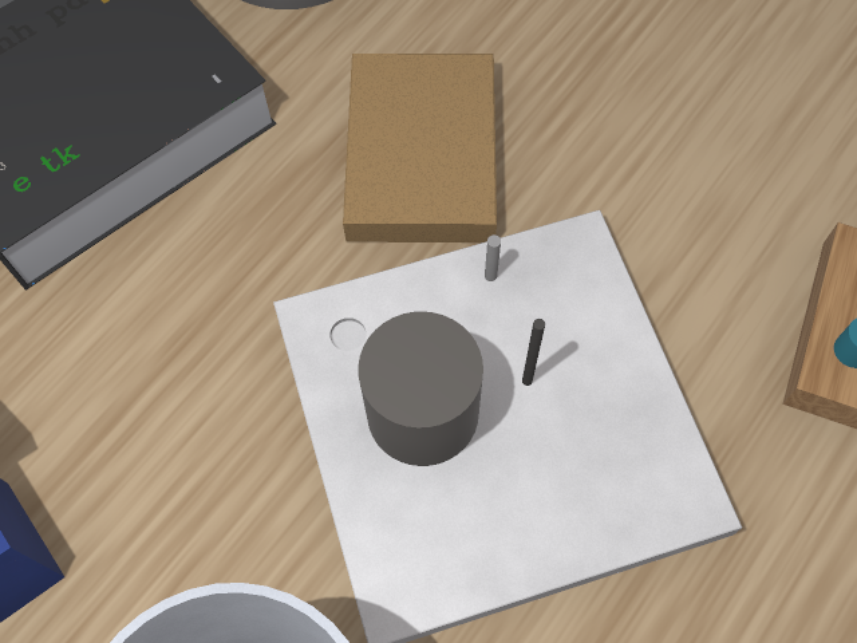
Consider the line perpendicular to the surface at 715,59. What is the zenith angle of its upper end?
Around 0 deg.
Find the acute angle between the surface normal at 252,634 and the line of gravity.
Around 83 deg.
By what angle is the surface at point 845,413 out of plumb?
Around 0 deg.
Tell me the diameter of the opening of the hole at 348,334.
Around 0.016 m.
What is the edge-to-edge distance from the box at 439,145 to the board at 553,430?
Around 0.005 m.
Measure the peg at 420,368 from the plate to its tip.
Around 0.050 m.
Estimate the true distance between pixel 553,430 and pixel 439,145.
Around 0.149 m.
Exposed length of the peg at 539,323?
Around 0.059 m.
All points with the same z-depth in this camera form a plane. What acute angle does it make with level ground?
Around 25 deg.
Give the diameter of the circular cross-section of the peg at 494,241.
Around 0.006 m.
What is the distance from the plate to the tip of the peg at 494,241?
Around 0.032 m.
